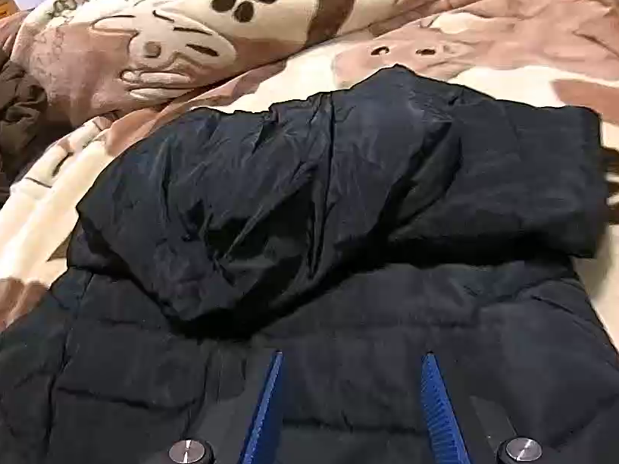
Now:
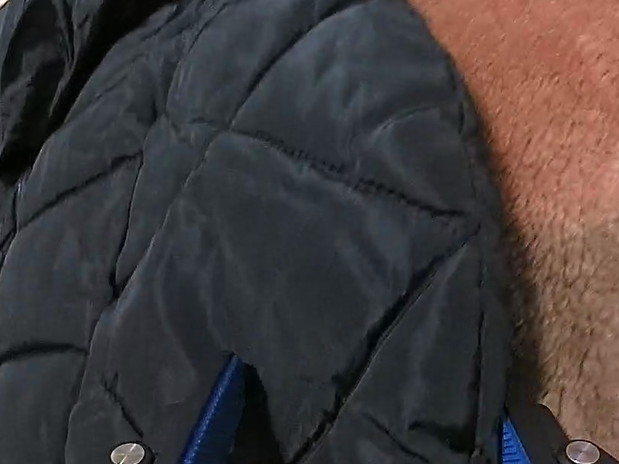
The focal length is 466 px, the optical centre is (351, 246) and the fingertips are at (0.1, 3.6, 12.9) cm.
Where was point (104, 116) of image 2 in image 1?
[354, 362]
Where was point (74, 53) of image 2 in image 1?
[319, 264]
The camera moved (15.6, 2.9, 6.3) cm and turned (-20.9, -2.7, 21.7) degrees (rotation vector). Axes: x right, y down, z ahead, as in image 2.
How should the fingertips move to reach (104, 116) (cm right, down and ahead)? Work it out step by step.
Same point in image 1: (354, 362)
Lens distortion: too large to triangulate
Estimated depth: about 20.7 cm
Right of the camera: about -12.6 cm
Down from the camera: about -6.6 cm
From the fingertips = (right, down, depth) - fingertips = (-12.6, -6.6, 20.7) - (0.1, 3.6, 12.9) = (-12.7, -10.2, 7.8) cm
Between the fingers? no
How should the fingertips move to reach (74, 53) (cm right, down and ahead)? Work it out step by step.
Same point in image 1: (319, 264)
Lens distortion: too large to triangulate
Estimated depth: about 24.4 cm
Right of the camera: about -18.0 cm
Down from the camera: about -12.5 cm
From the fingertips = (right, down, depth) - fingertips = (-18.0, -12.5, 24.4) - (0.1, 3.6, 12.9) = (-18.1, -16.1, 11.5) cm
Between the fingers? no
